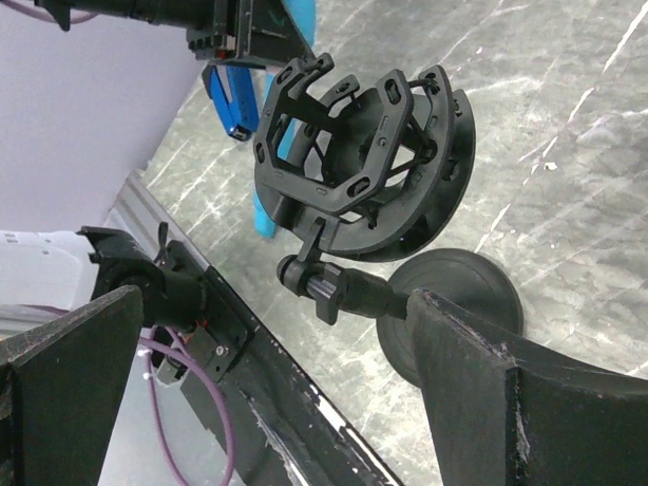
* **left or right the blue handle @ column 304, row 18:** right
